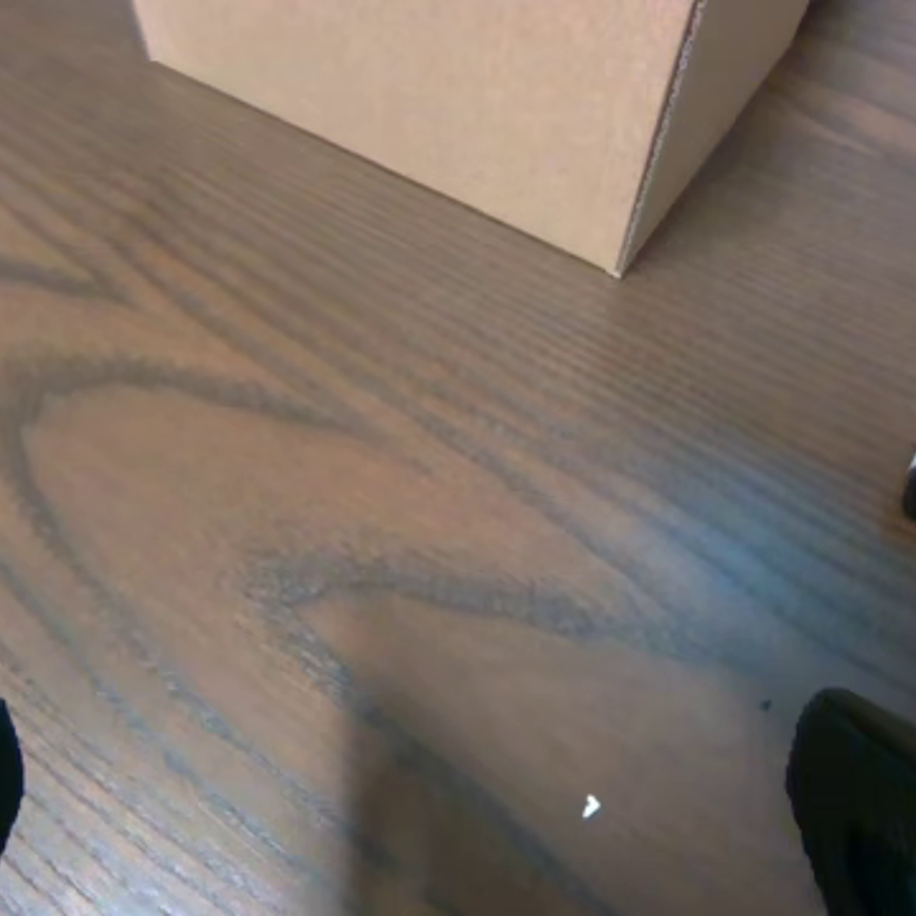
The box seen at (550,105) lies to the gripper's right.
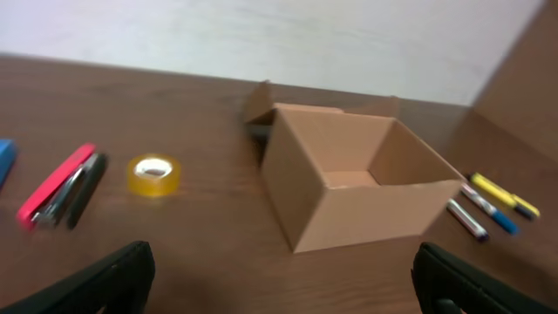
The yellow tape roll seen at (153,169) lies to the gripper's left.
